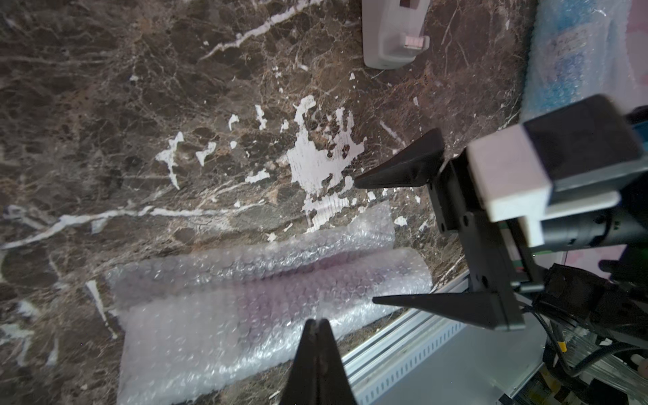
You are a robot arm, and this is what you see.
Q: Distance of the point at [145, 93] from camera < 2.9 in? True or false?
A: false
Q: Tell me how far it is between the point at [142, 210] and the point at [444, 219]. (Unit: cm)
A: 25.6 cm
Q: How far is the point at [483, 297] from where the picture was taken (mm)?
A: 141 mm
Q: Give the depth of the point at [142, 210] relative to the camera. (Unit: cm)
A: 18.4 cm
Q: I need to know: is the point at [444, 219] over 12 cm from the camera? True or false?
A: true
